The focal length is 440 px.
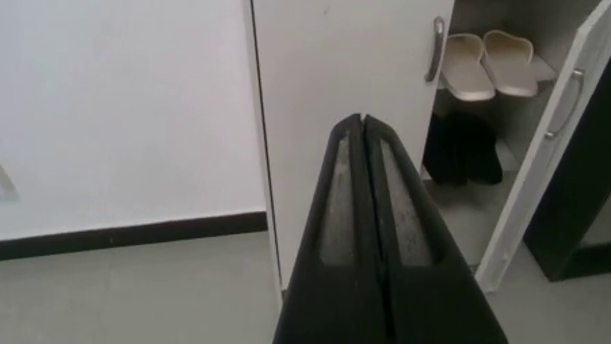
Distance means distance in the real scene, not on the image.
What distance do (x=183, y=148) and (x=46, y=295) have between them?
43.9cm

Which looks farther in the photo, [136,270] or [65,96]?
[136,270]

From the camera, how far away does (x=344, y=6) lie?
1.427ft

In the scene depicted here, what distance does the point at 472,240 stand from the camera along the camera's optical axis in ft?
2.86

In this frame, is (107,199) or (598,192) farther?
(107,199)

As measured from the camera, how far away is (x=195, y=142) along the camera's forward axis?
85.4 centimetres

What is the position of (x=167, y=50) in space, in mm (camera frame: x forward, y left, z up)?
(717, 221, 196)

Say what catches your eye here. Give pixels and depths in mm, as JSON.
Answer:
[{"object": "dark slippers", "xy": [464, 151], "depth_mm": 757}]

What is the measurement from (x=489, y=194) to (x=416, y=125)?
39.2cm

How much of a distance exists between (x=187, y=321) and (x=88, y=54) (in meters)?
0.53

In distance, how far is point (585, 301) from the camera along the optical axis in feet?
3.00

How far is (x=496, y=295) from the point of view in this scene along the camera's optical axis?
917 mm

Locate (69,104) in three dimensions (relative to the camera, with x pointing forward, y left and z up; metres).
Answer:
(0.766, 0.398, 0.114)

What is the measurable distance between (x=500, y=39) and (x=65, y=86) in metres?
0.69

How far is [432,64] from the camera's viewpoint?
1.616 feet

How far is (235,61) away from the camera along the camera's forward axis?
0.74 m

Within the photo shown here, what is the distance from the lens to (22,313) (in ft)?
3.06

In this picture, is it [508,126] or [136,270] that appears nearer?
[508,126]
